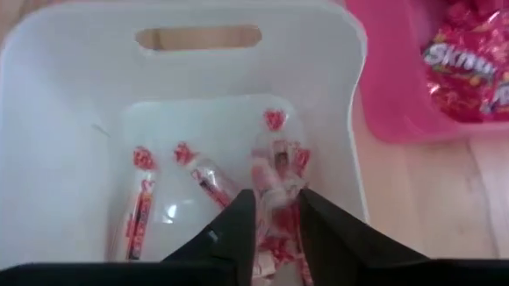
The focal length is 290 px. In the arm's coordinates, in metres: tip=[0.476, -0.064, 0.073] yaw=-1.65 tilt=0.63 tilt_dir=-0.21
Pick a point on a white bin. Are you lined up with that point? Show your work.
White bin: pixel (56, 104)
Spot straight below the gripper: (266, 214)
Gap right in the picture ~ -0.097 m
Gap up in the picture ~ 0.042 m
Picture right, in the arm's axes = (cos(yaw), sin(yaw)) = (cos(-1.65), sin(-1.65)) = (-0.079, -0.997)
Picture up, in the arm's axes = (-sin(yaw), cos(yaw)) = (0.997, -0.079)
Move = gap right * picture right + gap up * picture up = -0.097 * (-0.079, -0.997) + 0.042 * (0.997, -0.079) = (0.050, 0.093) m
Target = tip + move = (0.476, -0.064) + (0.050, 0.093) = (0.526, 0.029) m
Length of the move = sqrt(0.050**2 + 0.093**2) = 0.106 m
Lined up (within 0.02 m)? 0.106 >= 0.02, so no
